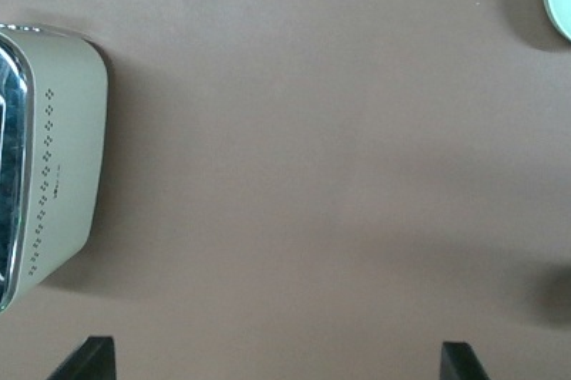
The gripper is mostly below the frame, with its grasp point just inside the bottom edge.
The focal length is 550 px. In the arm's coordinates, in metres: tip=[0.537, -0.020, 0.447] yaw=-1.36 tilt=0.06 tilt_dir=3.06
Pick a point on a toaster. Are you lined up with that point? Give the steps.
Toaster: at (6, 98)
Going straight down, the gripper lands at: (311, 161)
Error right in the image ≈ -0.235 m
Error up in the image ≈ 0.078 m
Image right, in the arm's axes = (cos(yaw), sin(yaw)) = (cos(-1.36), sin(-1.36)) = (0.209, -0.978)
Image up, in the arm's axes = (-sin(yaw), cos(yaw)) = (0.978, 0.209)
Move = error right × image right + error up × image up = -0.235 × (0.209, -0.978) + 0.078 × (0.978, 0.209) = (0.027, 0.246) m
New position = tip + move = (0.537, -0.020) + (0.027, 0.246) = (0.564, 0.226) m
Length of the move = √(0.027² + 0.246²) = 0.247 m
Lined up (within 0.02 m)? 0.247 ≥ 0.02, so no
